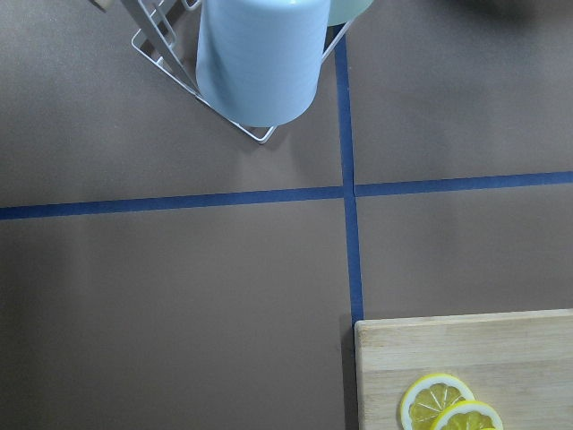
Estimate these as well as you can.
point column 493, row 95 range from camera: 34.1 cm
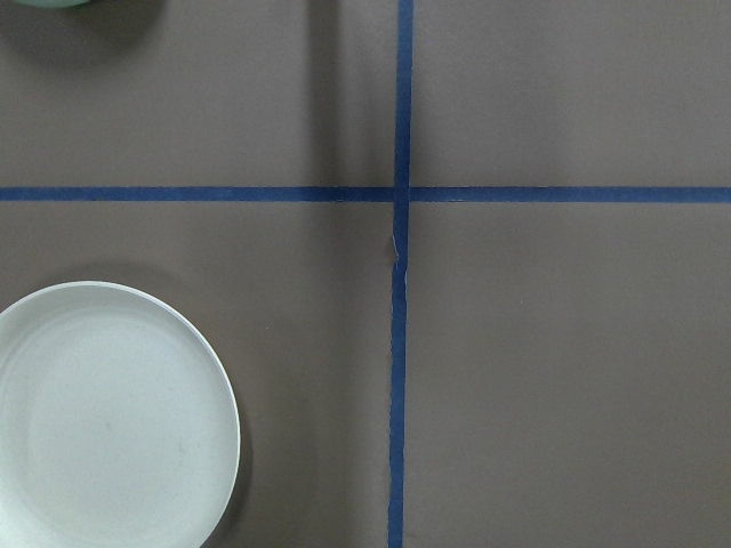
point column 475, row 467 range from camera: 34.7 cm
